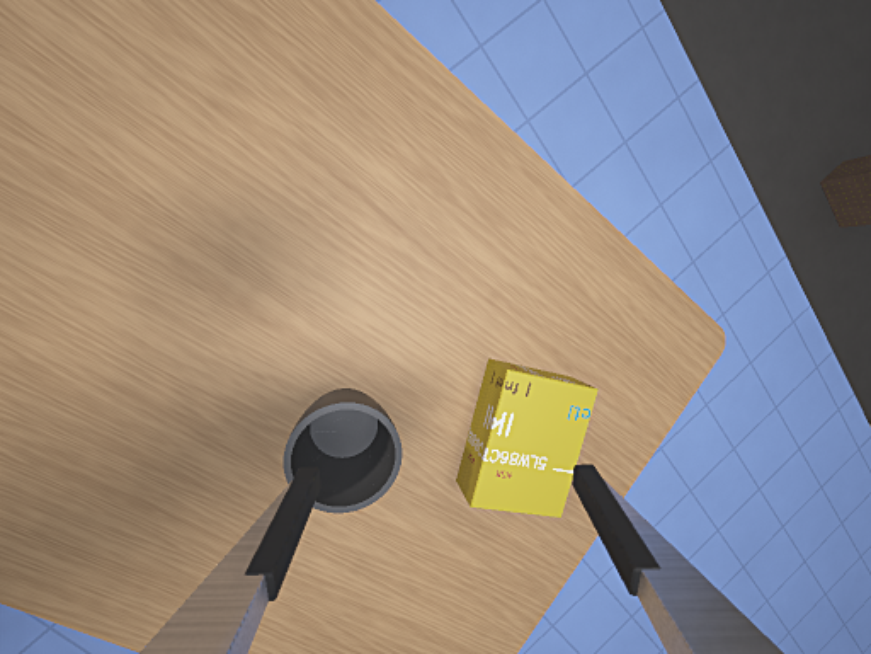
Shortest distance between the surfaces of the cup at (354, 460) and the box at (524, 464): 5.4 cm
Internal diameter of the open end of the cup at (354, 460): 5.3 cm
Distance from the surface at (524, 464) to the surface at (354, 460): 10.7 cm
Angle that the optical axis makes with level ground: 75°
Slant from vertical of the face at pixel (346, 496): 4°
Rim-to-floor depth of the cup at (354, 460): 4.5 cm
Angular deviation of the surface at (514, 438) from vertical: 90°
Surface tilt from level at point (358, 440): 1°
